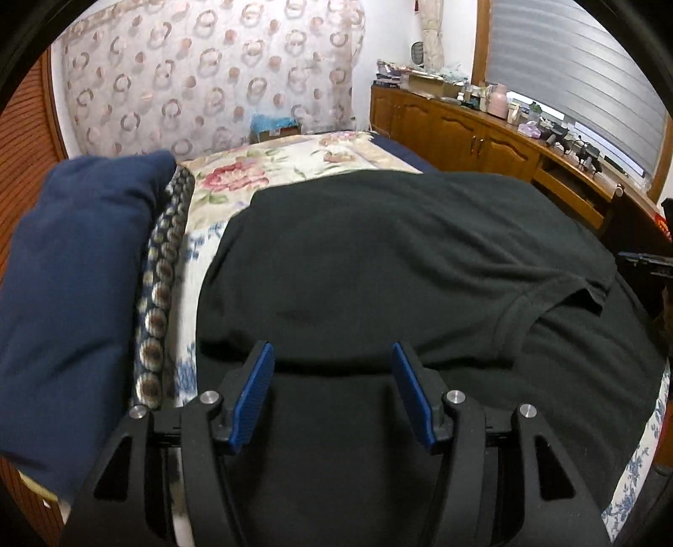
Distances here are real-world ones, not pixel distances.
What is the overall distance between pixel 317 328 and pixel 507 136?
1.448 metres

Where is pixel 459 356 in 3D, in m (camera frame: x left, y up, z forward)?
(-0.080, -0.049, 0.147)

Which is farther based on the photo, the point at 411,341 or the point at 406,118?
the point at 406,118

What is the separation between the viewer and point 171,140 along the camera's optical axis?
137.3 centimetres

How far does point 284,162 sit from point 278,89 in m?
1.038

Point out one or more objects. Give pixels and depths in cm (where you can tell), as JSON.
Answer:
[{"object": "folded navy cloth", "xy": [76, 274]}, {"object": "black T-shirt", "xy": [379, 261], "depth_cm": 19.2}, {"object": "floral bed cover", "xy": [236, 177], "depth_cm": 92.1}, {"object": "patterned cloth", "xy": [164, 269], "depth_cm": 14.4}]

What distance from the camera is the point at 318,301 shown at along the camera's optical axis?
0.547ft

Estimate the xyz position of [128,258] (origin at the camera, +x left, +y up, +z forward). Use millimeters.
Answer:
(114, 12, 110)

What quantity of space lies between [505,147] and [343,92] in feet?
4.290

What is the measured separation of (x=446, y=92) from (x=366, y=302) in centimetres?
176.7

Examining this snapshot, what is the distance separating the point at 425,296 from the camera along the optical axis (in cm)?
17.7

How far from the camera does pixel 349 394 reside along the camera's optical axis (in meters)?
0.132

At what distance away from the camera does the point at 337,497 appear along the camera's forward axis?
3.53 inches

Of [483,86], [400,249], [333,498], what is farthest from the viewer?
[483,86]

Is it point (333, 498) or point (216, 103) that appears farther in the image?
point (216, 103)

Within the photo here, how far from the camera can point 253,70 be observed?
1.301 metres

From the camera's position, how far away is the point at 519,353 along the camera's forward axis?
14.6cm

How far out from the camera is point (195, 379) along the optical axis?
137 millimetres
